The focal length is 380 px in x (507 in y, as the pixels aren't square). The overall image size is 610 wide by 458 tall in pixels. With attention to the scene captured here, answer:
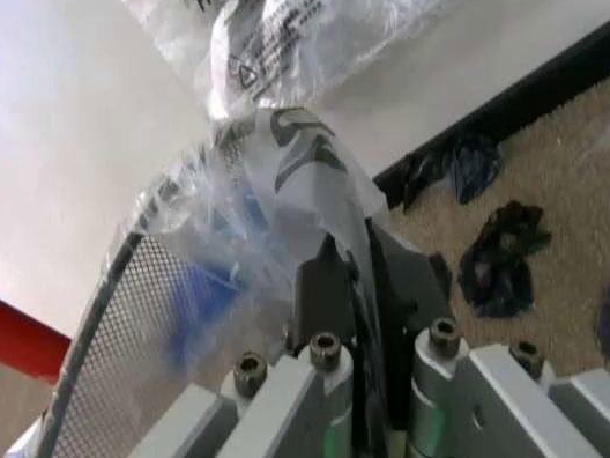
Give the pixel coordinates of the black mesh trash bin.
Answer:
[120,323]

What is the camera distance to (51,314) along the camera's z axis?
0.745m

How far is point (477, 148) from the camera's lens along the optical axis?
1.498 feet

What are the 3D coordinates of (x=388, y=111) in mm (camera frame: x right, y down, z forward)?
(103, -107, 459)

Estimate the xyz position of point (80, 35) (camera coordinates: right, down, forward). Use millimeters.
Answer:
(-244, -158, 416)

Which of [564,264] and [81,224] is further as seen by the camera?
[81,224]

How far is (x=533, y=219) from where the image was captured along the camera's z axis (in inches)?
15.29

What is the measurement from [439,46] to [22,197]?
596 millimetres

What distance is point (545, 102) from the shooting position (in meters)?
0.432

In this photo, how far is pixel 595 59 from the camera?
0.401 meters

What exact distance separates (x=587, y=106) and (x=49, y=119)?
0.644m

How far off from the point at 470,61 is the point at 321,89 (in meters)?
0.190

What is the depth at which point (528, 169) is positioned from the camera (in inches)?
16.93

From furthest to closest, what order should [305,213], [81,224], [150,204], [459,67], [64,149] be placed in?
[81,224] > [64,149] > [459,67] > [150,204] > [305,213]

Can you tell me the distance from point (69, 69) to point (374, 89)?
0.355 m

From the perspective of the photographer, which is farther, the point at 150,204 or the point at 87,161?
the point at 87,161

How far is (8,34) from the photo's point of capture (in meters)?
0.420

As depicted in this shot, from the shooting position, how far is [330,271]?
4.16 inches
